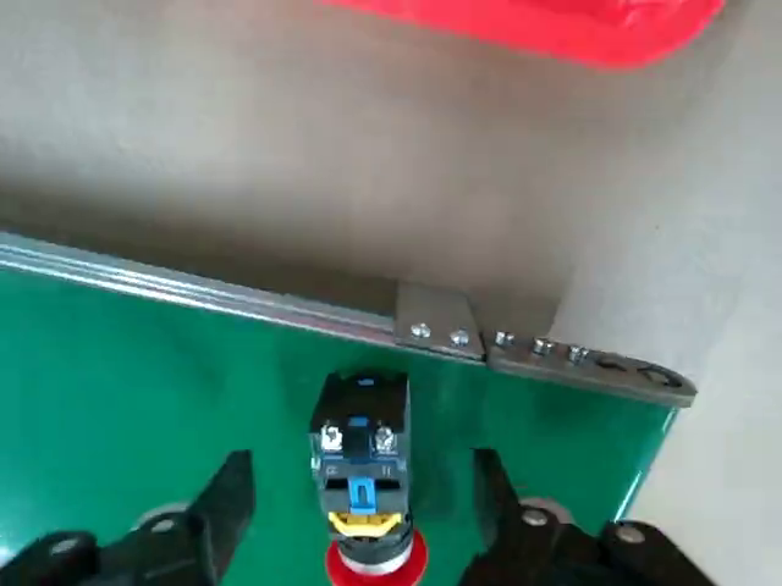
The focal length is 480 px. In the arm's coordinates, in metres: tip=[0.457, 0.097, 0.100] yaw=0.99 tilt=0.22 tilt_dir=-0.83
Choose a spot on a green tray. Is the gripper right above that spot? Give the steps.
Green tray: at (131, 391)
Where the gripper would land: (366, 460)
Gap right in the image ≈ -0.098 m
Gap up in the image ≈ 0.007 m
Image right, in the arm's axes = (cos(yaw), sin(yaw)) = (cos(0.99), sin(0.99)) = (0.549, 0.836)
Image up, in the arm's axes = (-sin(yaw), cos(yaw)) = (-0.836, 0.549)
Move = gap right * image right + gap up * image up = -0.098 * (0.549, 0.836) + 0.007 * (-0.836, 0.549) = (-0.060, -0.078) m
New position = tip + move = (0.457, 0.097) + (-0.060, -0.078) = (0.397, 0.019) m
Distance to move = sqrt((-0.060)^2 + (-0.078)^2) = 0.098 m
Lined up (within 0.02 m)? 0.098 >= 0.02, so no
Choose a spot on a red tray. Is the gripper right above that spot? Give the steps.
Red tray: at (609, 33)
Where the gripper would land: (366, 460)
Gap right in the image ≈ 0.084 m
Gap up in the image ≈ 0.135 m
Image right, in the arm's axes = (cos(yaw), sin(yaw)) = (cos(0.99), sin(0.99)) = (0.549, 0.836)
Image up, in the arm's axes = (-sin(yaw), cos(yaw)) = (-0.836, 0.549)
Move = gap right * image right + gap up * image up = 0.084 * (0.549, 0.836) + 0.135 * (-0.836, 0.549) = (-0.067, 0.144) m
New position = tip + move = (0.457, 0.097) + (-0.067, 0.144) = (0.390, 0.241) m
Distance to move = sqrt((-0.067)^2 + 0.144^2) = 0.159 m
Lined up (within 0.02 m)? 0.159 >= 0.02, so no
